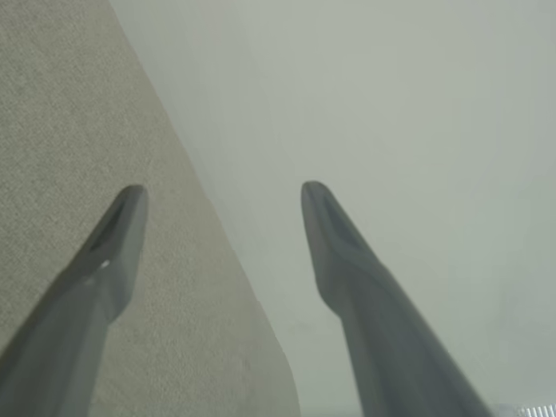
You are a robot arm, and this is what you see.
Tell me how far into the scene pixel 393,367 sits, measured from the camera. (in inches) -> Around 2.7 inches.
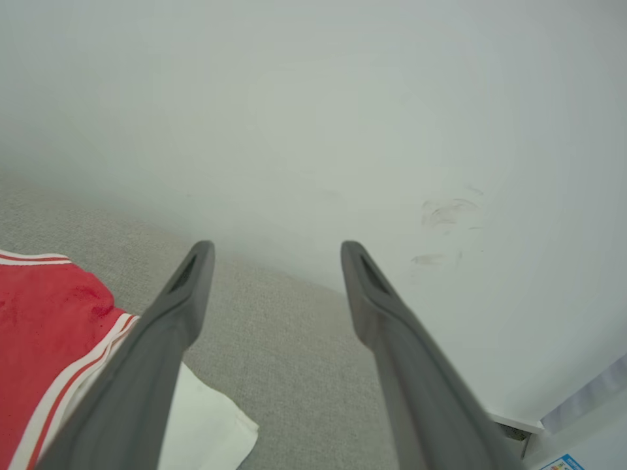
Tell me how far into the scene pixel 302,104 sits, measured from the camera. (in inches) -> Around 18.7 inches.
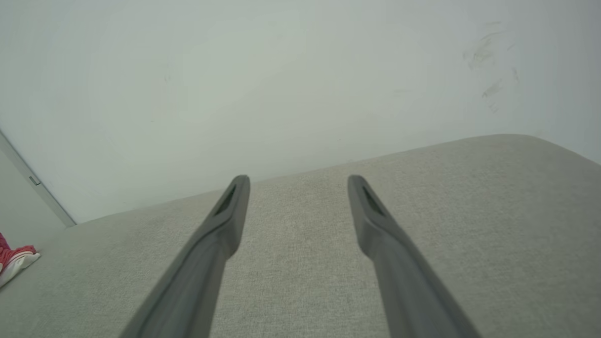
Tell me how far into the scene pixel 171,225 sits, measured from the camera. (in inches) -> Around 17.1 inches.
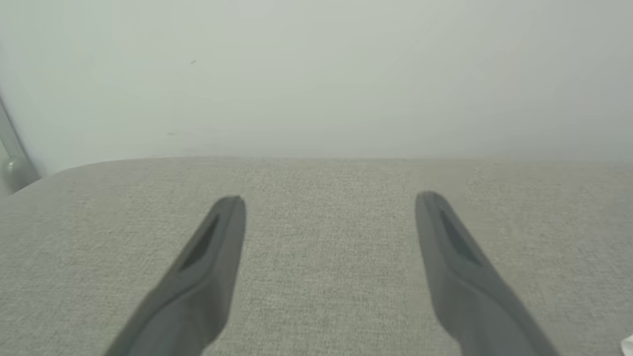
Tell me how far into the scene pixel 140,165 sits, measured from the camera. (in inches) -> Around 17.7 inches.
